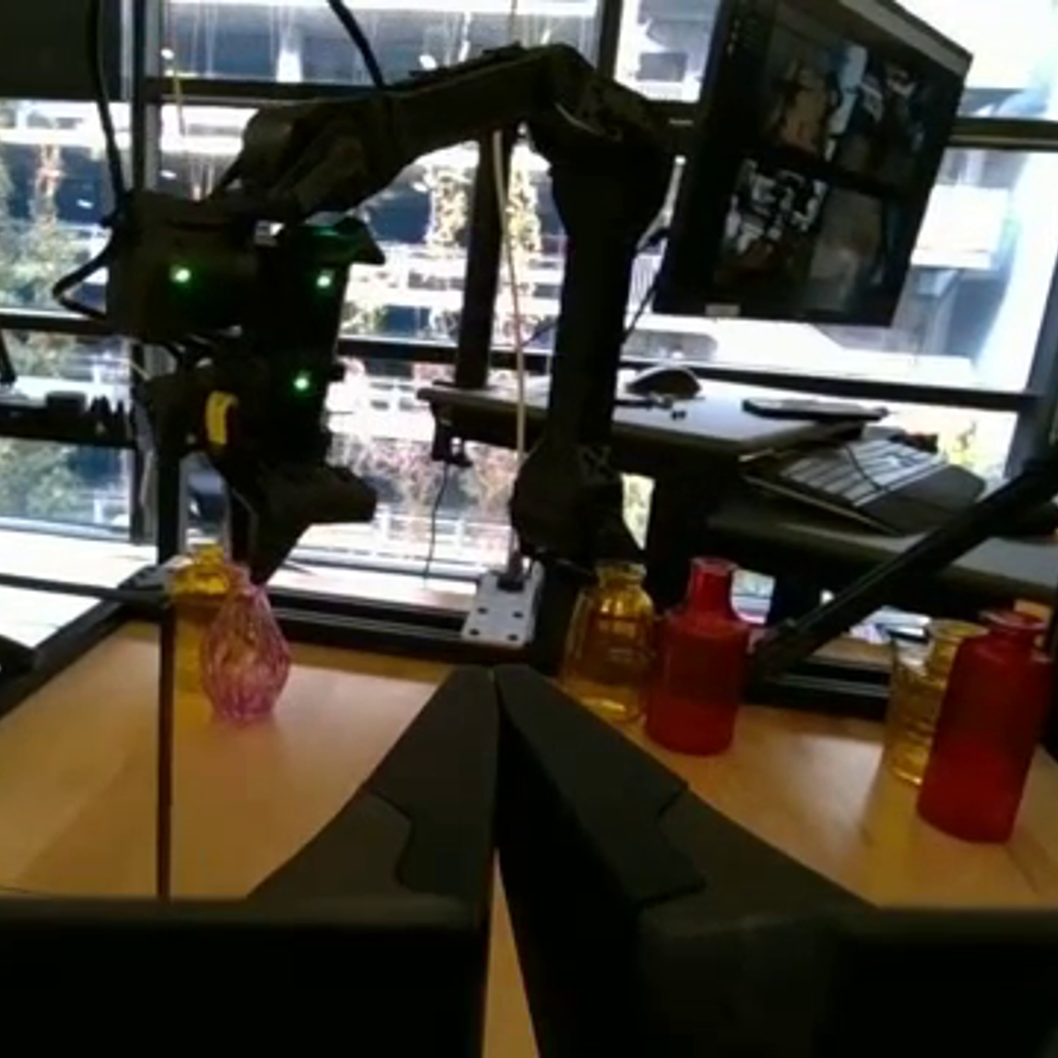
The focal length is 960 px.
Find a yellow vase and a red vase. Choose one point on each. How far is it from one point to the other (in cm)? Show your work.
Yellow vase: pixel (612, 618), depth ≈ 67.8 cm
Red vase: pixel (703, 630), depth ≈ 63.4 cm
Offset in the image plane ≈ 5.1 cm
Depth offset = 67.8 − 63.4 = 4.4 cm
Straight-line distance = √(offset in the image plane² + depth offset²) = √(5.1² + 4.4²) = 6.7 cm
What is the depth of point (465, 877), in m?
0.06
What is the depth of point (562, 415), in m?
0.70
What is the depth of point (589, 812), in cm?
7.0
